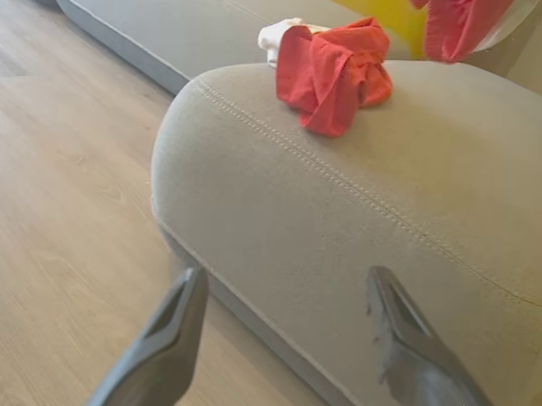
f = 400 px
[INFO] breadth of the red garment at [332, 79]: 14.3 centimeters.
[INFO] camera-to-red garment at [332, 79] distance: 41.1 centimeters.
